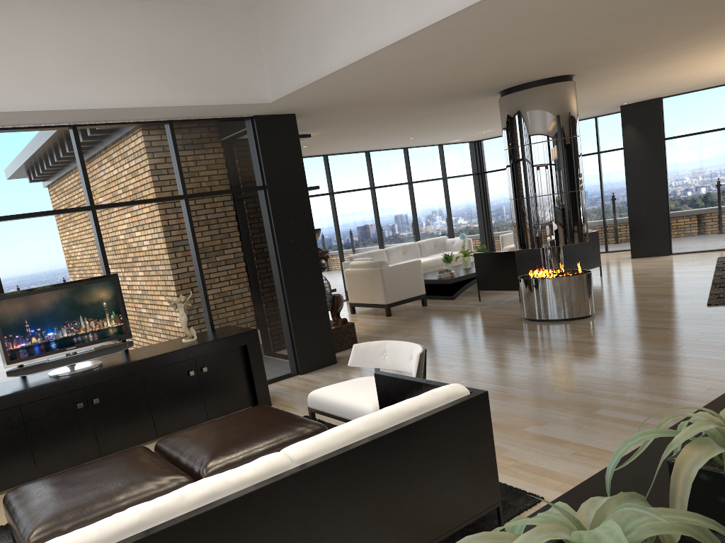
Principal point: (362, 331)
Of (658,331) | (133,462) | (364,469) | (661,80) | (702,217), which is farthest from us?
(702,217)

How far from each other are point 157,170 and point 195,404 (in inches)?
87.8

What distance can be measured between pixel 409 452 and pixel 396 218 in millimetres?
10433

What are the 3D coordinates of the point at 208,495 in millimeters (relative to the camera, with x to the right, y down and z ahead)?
(-531, 566, 2154)

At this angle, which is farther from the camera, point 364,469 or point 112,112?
point 112,112

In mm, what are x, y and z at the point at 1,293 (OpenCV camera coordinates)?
(-2957, -308, 5113)

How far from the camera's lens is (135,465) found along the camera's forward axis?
3.42m

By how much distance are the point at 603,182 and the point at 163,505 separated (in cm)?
1251

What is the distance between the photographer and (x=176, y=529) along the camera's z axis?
2.04m

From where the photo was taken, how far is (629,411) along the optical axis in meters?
4.36

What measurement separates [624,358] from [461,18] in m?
3.24

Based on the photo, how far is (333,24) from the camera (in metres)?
4.79

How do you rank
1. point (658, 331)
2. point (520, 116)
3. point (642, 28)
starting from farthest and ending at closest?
point (520, 116) > point (658, 331) > point (642, 28)

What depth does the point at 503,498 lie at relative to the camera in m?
3.38

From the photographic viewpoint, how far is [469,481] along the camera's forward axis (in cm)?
285

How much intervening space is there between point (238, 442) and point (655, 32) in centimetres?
485

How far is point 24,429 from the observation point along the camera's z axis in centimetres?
469

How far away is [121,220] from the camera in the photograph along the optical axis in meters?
5.68

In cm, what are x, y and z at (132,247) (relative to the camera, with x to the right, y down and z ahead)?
(-212, -78, 576)

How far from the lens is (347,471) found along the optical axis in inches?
95.9

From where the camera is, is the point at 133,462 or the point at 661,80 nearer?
the point at 133,462

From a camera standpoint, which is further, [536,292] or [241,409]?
[536,292]

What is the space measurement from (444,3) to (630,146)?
8.48 meters
